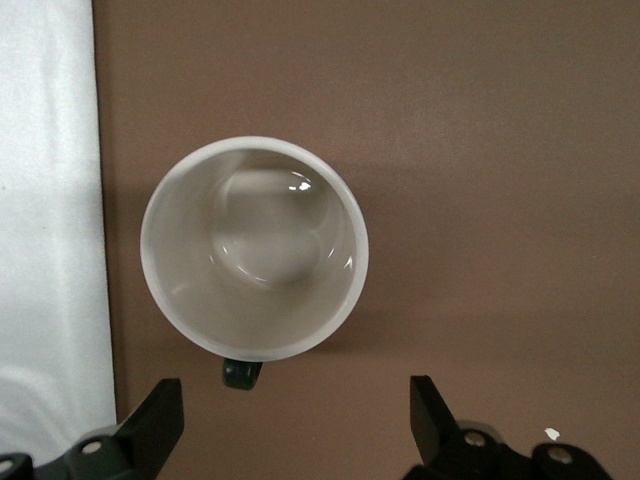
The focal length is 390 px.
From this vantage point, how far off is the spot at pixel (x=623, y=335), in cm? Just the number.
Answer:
25.5
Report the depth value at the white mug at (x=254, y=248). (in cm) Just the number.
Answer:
24.7
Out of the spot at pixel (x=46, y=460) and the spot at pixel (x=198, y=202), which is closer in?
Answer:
spot at pixel (x=198, y=202)
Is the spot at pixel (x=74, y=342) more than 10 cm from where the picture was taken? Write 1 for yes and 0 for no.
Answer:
1
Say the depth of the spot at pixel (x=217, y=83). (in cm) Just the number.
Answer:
22.9
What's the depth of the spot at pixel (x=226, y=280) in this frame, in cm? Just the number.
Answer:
23.6
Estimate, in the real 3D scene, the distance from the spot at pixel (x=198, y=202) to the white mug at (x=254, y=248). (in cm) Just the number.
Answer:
4.8
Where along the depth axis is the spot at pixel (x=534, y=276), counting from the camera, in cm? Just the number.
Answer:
24.8
